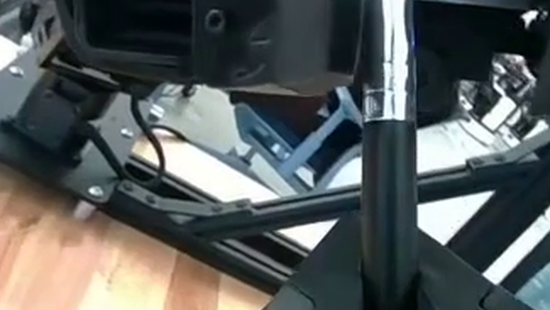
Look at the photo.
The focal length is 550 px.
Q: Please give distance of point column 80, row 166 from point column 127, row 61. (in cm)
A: 31cm.
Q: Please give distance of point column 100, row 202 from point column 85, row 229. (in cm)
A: 2cm.
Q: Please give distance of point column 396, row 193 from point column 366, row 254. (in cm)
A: 1cm.
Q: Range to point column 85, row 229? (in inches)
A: 17in.
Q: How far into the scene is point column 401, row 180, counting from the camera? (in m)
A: 0.08m.
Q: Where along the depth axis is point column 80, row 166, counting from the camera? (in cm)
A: 45cm.
